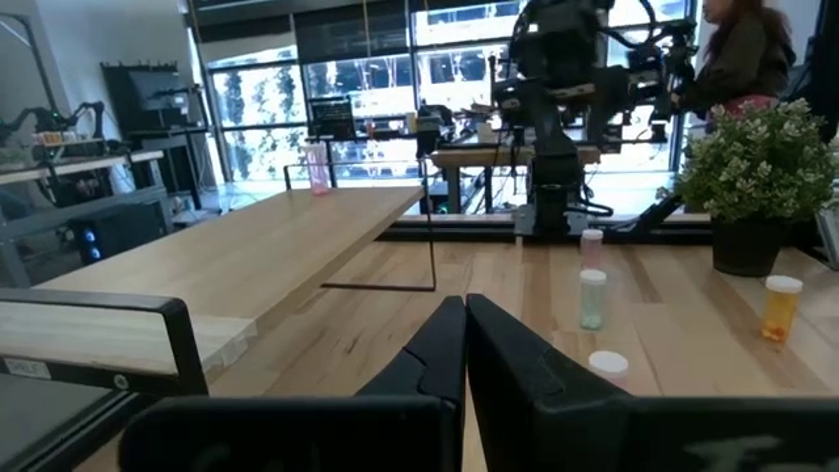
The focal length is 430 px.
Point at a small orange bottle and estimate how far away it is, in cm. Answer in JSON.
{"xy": [784, 287], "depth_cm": 40.2}
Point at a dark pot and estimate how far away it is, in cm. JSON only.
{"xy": [750, 240], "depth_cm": 53.6}
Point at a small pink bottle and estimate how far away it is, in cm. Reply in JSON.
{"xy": [593, 235], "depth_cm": 59.0}
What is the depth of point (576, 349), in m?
0.433
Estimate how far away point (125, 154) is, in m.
3.405
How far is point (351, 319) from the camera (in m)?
0.531
